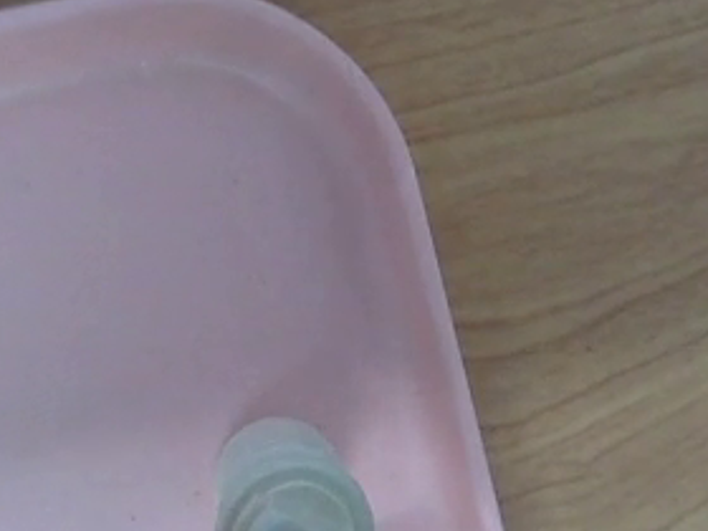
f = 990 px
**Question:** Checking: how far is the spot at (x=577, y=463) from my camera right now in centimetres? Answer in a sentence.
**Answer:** The depth is 15.6 cm.

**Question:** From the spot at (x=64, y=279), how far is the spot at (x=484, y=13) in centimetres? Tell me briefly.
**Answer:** Close to 7.7 cm.

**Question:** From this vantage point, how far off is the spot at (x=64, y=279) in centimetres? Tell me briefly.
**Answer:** Approximately 14.5 cm.

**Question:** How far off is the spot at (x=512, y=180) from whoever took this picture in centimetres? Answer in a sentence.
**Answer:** It's about 15.7 cm away.

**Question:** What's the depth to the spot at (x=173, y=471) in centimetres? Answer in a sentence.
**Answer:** The depth is 14.6 cm.

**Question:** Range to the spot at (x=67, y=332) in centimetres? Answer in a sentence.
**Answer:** I'd say 14.5 cm.

